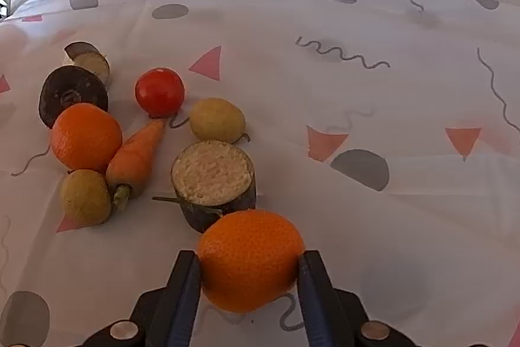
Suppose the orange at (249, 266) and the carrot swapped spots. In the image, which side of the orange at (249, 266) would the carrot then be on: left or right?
right

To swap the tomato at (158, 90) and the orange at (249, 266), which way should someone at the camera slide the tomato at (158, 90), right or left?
right

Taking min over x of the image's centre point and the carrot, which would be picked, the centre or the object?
the object

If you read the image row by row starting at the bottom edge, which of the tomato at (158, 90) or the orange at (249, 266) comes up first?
the orange

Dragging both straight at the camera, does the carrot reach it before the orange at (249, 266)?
no

